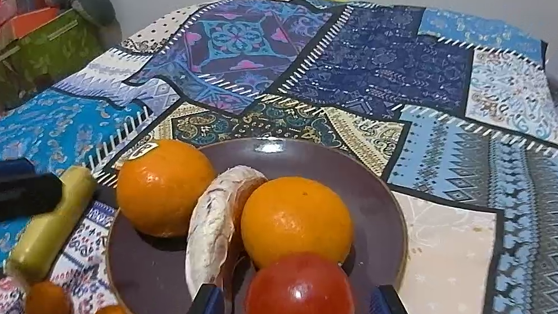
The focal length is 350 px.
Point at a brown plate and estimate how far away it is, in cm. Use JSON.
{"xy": [147, 269], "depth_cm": 20.1}
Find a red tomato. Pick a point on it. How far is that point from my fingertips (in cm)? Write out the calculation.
Where the fingertips would meet: at (296, 306), depth ≈ 12.9 cm
Red tomato: at (300, 305), depth ≈ 13.6 cm
Forward = object depth - fingertip depth = 13.6 - 12.9 = 0.7 cm
Right of the fingertips ≈ 0.1 cm
Down from the fingertips ≈ 0.2 cm
Straight-line distance = sqrt(forward^2 + right^2 + down^2) = sqrt(0.7^2 + 0.1^2 + 0.2^2) = 0.7 cm
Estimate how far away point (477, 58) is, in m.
0.368
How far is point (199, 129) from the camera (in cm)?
33.0
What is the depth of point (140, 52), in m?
0.442
